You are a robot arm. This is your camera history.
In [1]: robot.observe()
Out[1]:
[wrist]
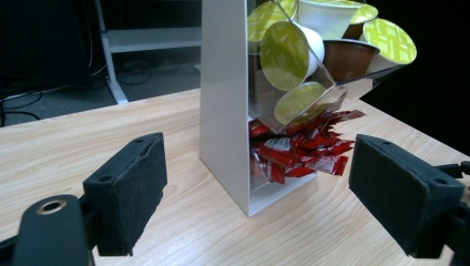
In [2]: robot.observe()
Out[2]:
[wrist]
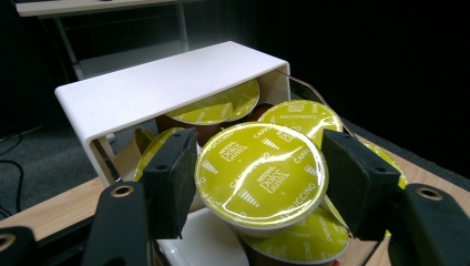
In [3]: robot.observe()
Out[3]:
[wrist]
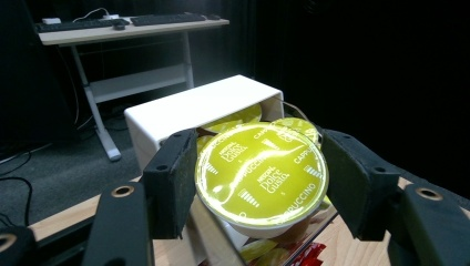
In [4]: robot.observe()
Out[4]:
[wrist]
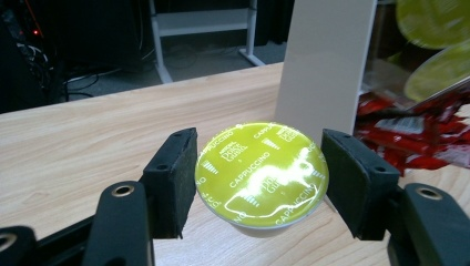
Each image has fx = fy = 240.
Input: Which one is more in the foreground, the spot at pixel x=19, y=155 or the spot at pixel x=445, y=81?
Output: the spot at pixel x=445, y=81
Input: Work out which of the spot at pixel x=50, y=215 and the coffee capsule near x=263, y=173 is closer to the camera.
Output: the coffee capsule near x=263, y=173
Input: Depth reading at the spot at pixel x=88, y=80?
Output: approx. 62.6 inches
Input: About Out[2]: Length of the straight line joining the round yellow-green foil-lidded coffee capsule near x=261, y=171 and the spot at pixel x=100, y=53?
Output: approx. 71.6 inches
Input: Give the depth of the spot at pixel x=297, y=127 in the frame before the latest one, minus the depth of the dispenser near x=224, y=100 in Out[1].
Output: -1.7 inches
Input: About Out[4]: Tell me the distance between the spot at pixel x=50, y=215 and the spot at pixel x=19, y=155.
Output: approx. 4.4 inches
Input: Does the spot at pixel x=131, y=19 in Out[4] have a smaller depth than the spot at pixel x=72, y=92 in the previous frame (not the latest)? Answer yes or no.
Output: yes
